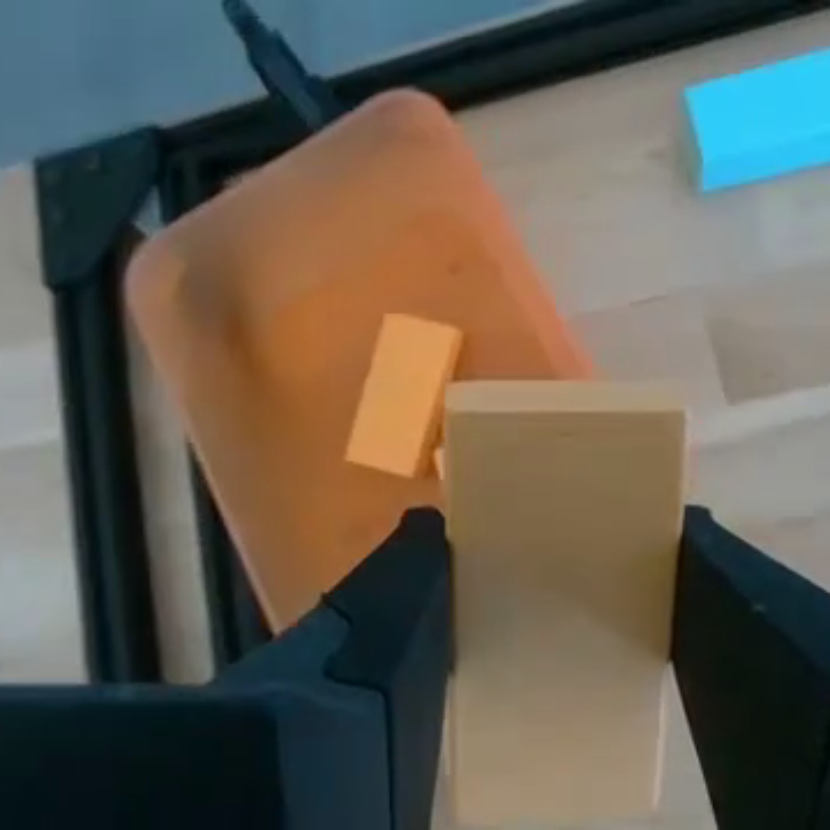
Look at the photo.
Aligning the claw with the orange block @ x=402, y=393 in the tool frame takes 4.4 cm to the left and 3.1 cm down.
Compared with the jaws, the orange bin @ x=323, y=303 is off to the left.
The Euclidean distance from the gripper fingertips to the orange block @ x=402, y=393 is 18.5 cm.
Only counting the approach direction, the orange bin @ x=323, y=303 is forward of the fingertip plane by 21.7 cm.
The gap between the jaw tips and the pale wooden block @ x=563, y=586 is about 1.6 cm.
